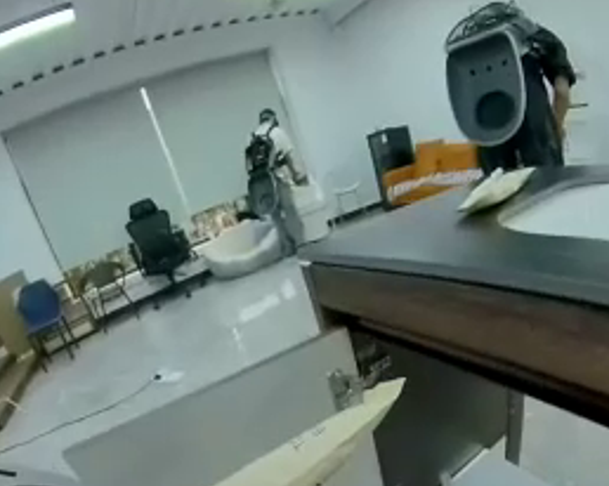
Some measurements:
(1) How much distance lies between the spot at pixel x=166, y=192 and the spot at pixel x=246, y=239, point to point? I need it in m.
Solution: 1.13 metres
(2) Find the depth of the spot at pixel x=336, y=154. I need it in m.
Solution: 4.94 metres
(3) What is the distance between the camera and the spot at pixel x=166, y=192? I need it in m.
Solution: 4.14 metres
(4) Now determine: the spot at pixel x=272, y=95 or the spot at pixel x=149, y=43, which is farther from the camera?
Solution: The spot at pixel x=272, y=95
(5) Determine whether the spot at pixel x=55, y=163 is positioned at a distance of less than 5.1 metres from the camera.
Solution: Yes
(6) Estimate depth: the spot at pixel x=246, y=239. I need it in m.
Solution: 4.14 metres
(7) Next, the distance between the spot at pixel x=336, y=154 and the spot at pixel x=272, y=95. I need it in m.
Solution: 1.12 metres
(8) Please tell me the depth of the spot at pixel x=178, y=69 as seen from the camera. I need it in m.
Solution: 4.10 metres
